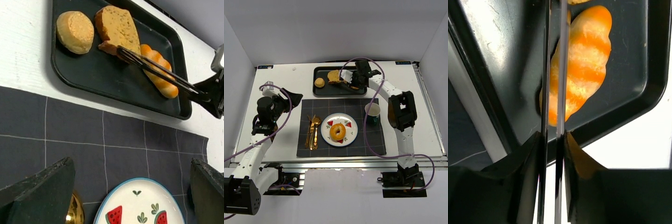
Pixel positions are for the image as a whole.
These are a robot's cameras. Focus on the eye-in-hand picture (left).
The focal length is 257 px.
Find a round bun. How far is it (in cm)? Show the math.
Pixel: (76, 30)
Edges: (75, 11), (75, 53)
Apparent size = 53 - 11 = 42 px
Actual size ~ 6.3 cm
Depth = focal length * actual size / apparent size = 257 * 6.3 / 42 = 38.5 cm
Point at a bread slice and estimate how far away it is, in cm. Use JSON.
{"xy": [117, 27], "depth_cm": 48.3}
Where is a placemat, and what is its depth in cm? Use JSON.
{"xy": [34, 126], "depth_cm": 33.9}
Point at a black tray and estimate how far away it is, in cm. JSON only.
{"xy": [87, 80], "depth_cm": 42.5}
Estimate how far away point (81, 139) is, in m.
0.387
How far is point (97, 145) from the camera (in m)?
0.403
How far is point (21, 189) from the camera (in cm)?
9.4
